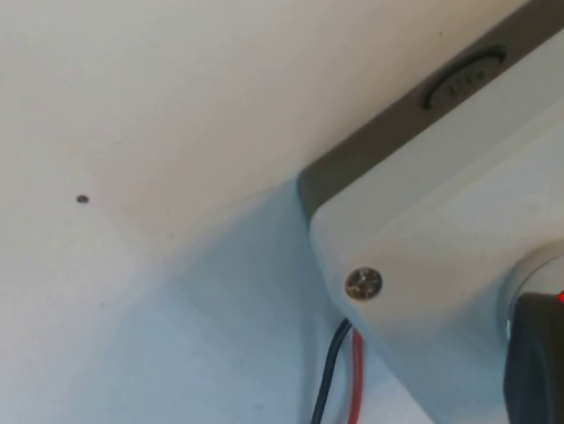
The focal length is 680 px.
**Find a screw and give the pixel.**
364,283

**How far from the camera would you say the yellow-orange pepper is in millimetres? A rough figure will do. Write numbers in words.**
Can't see any yellow-orange pepper.

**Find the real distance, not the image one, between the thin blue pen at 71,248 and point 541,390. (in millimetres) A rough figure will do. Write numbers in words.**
Not in the image.

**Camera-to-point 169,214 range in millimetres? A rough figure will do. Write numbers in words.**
One hundred eighty-eight millimetres.

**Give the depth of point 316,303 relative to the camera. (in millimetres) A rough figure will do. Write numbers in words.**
One hundred ninety-nine millimetres.

